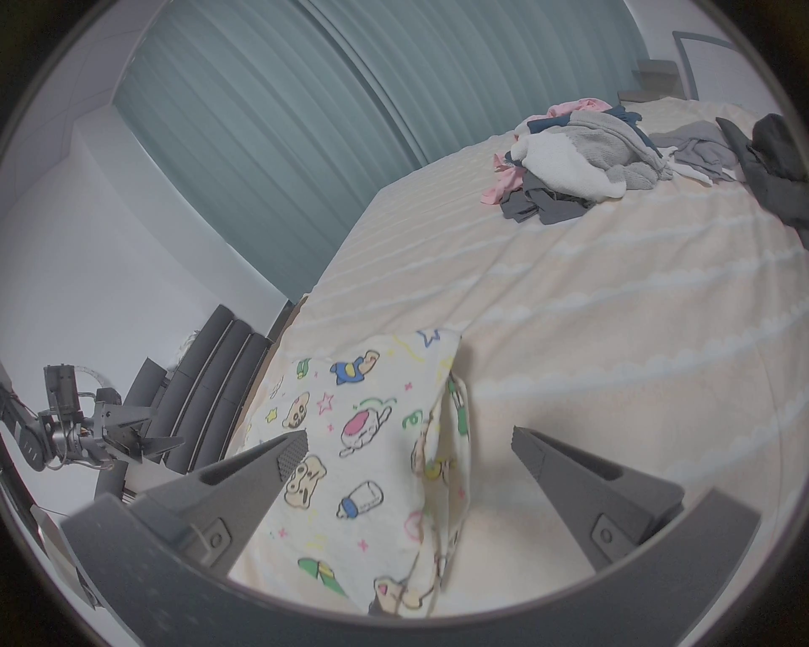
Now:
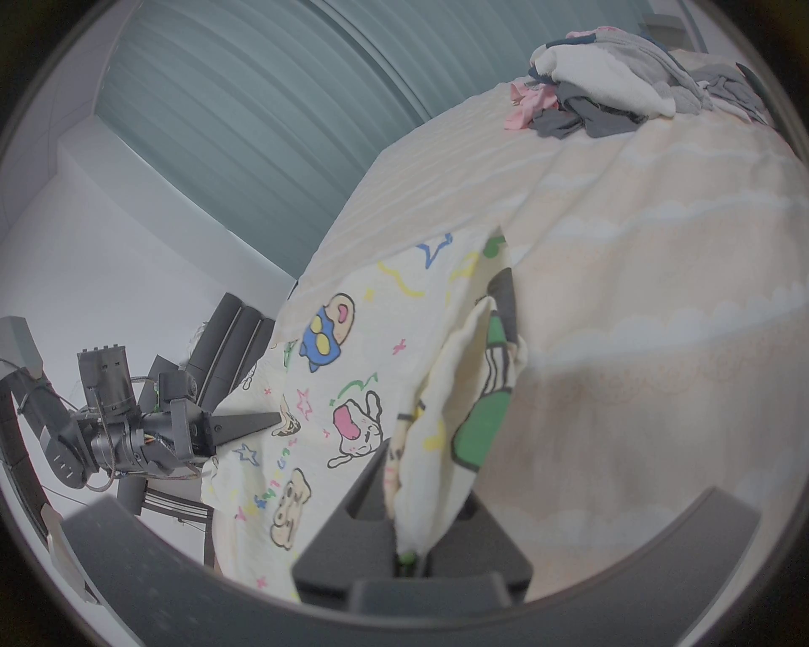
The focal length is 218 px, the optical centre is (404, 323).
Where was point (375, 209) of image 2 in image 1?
[370, 258]
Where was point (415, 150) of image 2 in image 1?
[408, 200]
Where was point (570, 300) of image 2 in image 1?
[483, 362]
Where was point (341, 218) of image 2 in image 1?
[339, 256]
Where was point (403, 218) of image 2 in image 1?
[392, 276]
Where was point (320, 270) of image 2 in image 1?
[321, 305]
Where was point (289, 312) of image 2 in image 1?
[292, 339]
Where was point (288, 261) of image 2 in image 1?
[281, 278]
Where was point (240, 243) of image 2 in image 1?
[236, 257]
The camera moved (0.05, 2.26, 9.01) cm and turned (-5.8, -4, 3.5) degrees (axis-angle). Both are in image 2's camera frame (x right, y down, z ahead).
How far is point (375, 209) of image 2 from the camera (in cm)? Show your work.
Match in image 1: (370, 258)
Lens distortion: too large to triangulate
Estimated depth ≈ 38.7 cm
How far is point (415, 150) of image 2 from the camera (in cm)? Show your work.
Match in image 1: (408, 200)
Lens distortion: too large to triangulate
Estimated depth ≈ 50.4 cm
